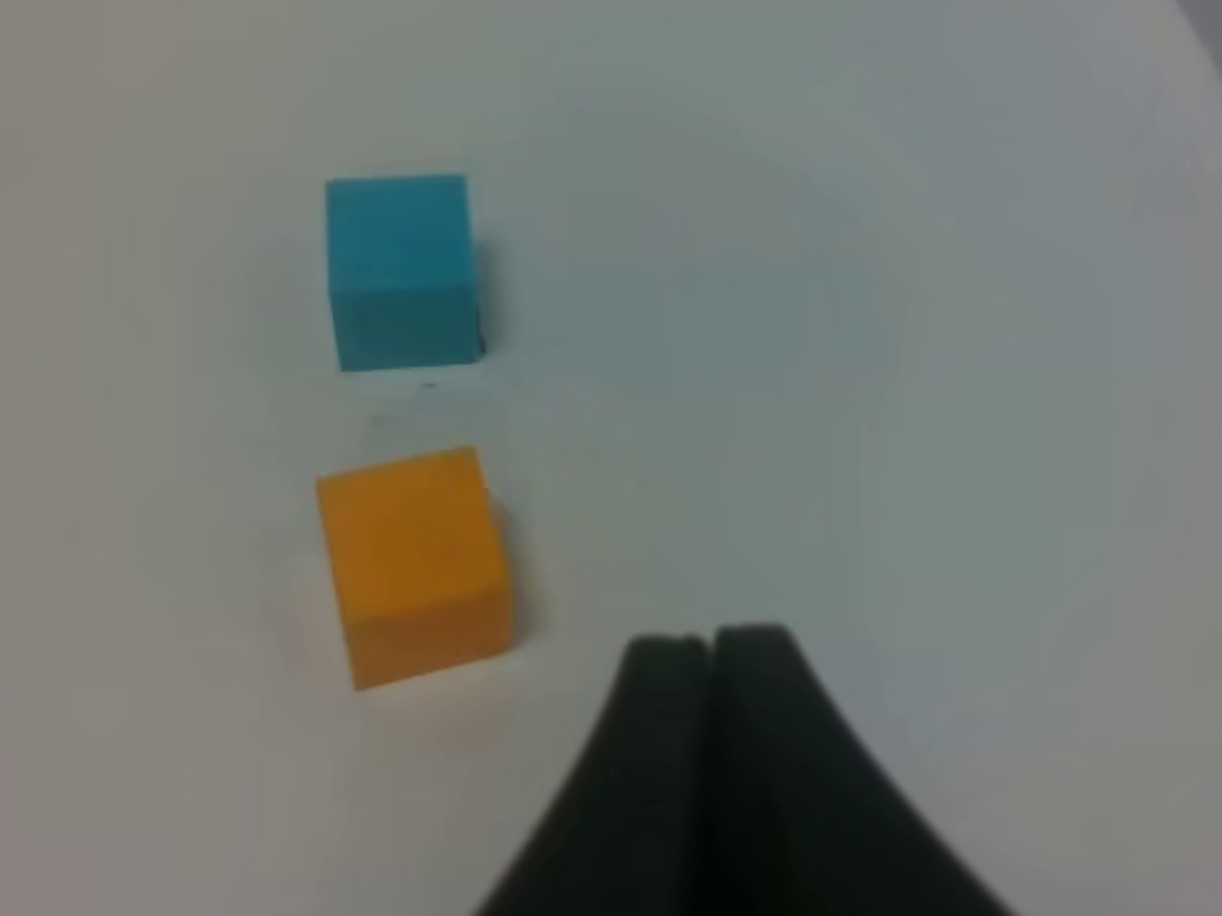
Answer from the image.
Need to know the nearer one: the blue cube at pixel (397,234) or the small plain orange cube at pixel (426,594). the small plain orange cube
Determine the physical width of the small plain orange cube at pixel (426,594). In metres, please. 0.040 metres
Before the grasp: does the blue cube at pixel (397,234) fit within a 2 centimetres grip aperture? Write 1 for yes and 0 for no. 0
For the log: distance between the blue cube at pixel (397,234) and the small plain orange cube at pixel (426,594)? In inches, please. 4.5 inches
